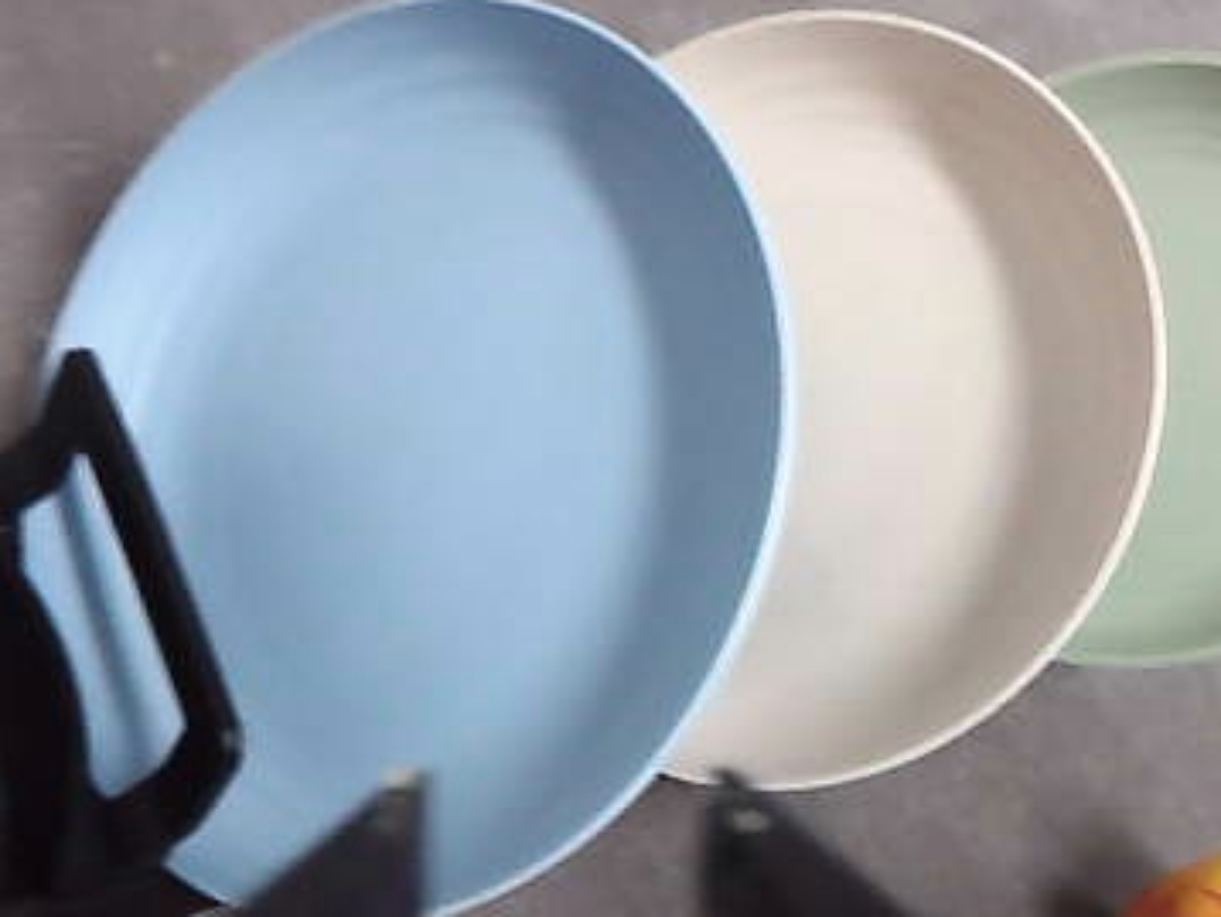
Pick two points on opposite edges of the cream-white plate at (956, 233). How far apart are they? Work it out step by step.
Physical span ≈ 18.2 cm
Opposite edges: (913, 21), (916, 754)
Apparent span = √((916 - 913)² + (754 - 21)²) = 733 px
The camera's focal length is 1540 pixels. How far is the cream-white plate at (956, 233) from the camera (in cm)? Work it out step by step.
Depth = focal length · physical span / apparent span = 1540 · 18.2 / 733 = 38.2 cm
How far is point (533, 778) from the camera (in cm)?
31.1
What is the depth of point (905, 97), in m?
0.400
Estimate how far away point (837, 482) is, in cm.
40.1
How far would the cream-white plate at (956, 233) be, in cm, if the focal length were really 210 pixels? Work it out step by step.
Depth = focal length · physical span / apparent span = 210 · 18.2 / 733 = 5.2 cm
